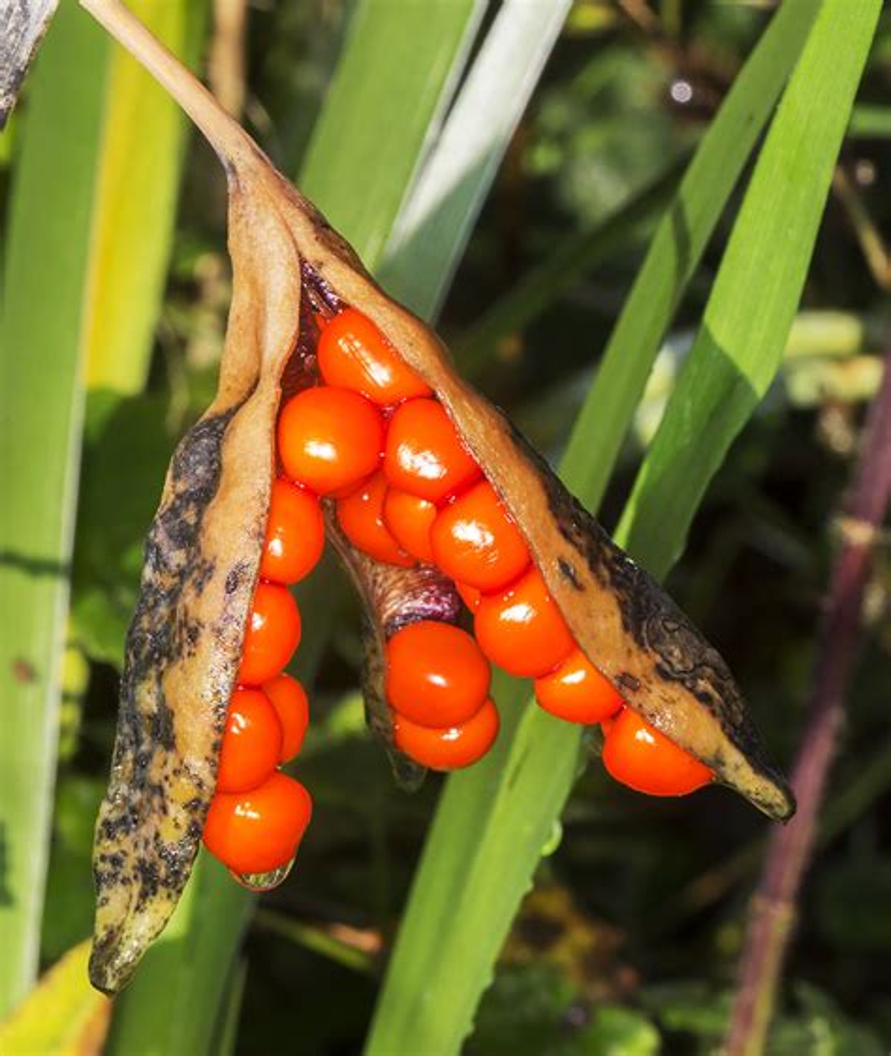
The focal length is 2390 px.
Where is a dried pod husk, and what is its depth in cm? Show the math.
Pixel: (192, 609)
Edges: (113, 987), (271, 209)
Apparent size = √((271 − 113)² + (987 − 209)²) = 794 px
True size ≈ 5.1 cm
Depth = focal length × true size ÷ apparent size = 2390 × 5.1 ÷ 794 = 15.4 cm
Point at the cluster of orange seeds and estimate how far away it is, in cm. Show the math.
Pixel: (425, 658)
Edges: (335, 320), (448, 765)
Apparent size = √((448 − 335)² + (765 − 320)²) = 459 px
True size ≈ 3.0 cm
Depth = focal length × true size ÷ apparent size = 2390 × 3.0 ÷ 459 = 15.6 cm
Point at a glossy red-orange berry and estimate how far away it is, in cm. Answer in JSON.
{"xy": [365, 361], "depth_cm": 15.8}
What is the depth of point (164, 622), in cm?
15.4
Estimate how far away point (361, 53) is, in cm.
20.9
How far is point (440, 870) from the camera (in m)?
0.203
